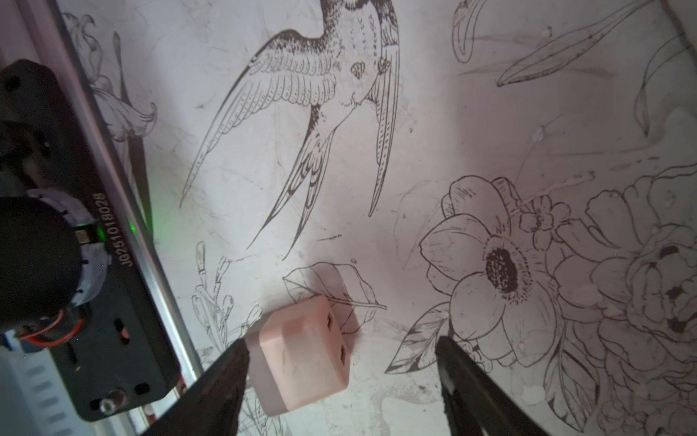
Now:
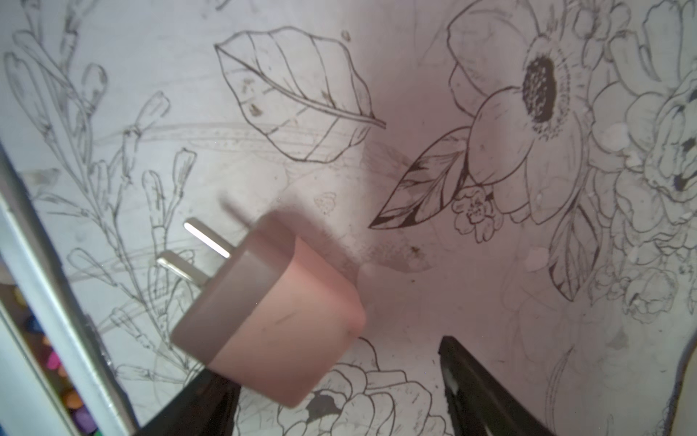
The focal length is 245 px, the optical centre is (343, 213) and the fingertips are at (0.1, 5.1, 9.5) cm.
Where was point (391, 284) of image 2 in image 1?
[407, 412]
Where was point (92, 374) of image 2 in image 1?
out of view
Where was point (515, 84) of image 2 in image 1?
[479, 270]
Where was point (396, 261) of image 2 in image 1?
[408, 395]
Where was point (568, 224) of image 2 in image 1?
[557, 366]
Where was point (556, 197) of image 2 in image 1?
[539, 345]
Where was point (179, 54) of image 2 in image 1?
[265, 284]
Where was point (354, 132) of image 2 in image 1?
[366, 314]
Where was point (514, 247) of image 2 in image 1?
[507, 385]
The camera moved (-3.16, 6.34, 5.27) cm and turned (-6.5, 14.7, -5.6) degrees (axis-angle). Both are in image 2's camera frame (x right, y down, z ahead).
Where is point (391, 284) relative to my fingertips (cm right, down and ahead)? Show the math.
Same point in image 1: (407, 412)
Lens distortion: small, but non-square pixels can throw off triangulation
Depth by eye ≈ 10.3 cm
Right of the camera ≈ 2.0 cm
Down from the camera ≈ 2.8 cm
From the fingertips = (right, down, depth) - fingertips = (2.0, 2.8, 10.3) - (0.1, 5.1, 9.5) = (1.9, -2.3, 0.8) cm
If I closed now, would that point be between the fingertips? no
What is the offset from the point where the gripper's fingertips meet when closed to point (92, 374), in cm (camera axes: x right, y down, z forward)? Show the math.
Same point in image 1: out of view, so can't triangulate
Depth by eye ≈ 9.2 cm
Right of the camera ≈ -9.4 cm
Down from the camera ≈ 5.6 cm
From the fingertips = (right, down, depth) - fingertips = (-9.4, 5.6, 9.2) - (0.1, 5.1, 9.5) = (-9.5, 0.5, -0.3) cm
If I closed now, would that point be between the fingertips? no
